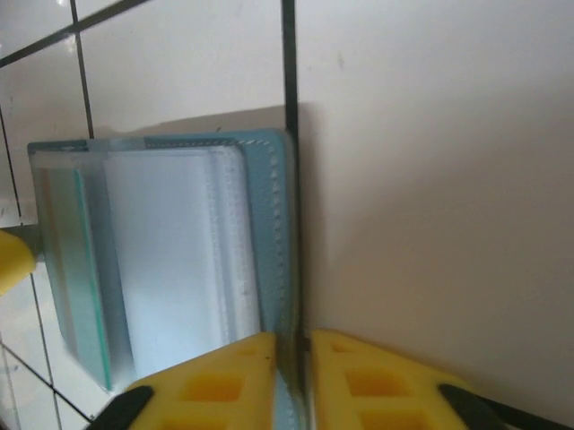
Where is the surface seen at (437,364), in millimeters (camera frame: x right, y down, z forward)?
(32, 31, 75)

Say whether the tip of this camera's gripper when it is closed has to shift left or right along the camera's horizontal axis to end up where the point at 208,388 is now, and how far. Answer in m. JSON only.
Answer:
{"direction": "left", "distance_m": 0.018}

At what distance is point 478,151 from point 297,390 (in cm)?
7.4

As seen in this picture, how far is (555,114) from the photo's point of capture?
5.6 cm

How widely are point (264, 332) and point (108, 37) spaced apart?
0.114 m

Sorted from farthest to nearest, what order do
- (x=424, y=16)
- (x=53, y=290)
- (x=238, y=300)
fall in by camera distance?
(x=53, y=290) → (x=238, y=300) → (x=424, y=16)

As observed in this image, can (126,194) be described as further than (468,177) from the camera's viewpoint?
Yes

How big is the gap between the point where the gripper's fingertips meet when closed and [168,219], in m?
0.051

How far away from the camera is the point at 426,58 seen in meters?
0.065

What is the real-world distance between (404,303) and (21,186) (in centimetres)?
21.8

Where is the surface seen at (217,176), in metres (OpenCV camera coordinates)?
(-0.017, -0.010, 0.088)

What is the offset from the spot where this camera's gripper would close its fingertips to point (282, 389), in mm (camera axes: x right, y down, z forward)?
(-3, 11, 1)

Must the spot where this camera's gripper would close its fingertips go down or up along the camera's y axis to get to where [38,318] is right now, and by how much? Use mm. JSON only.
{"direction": "down", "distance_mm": 29}

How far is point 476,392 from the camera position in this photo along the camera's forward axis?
0.233 feet

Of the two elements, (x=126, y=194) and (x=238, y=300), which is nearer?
(x=238, y=300)

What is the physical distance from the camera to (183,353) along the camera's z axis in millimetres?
113

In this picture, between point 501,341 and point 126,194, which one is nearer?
point 501,341

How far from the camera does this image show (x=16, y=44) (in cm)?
16.8

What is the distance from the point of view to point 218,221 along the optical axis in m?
0.091

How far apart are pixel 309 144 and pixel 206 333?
6.2 cm

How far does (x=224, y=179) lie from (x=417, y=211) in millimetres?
45

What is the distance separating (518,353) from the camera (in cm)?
6.5

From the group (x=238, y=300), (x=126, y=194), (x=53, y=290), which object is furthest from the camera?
(x=53, y=290)

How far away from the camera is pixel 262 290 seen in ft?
0.299

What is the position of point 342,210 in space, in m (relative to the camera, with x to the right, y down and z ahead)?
(0.013, -0.002, 0.082)

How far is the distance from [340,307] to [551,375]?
0.042 m

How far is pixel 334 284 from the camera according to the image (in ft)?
0.284
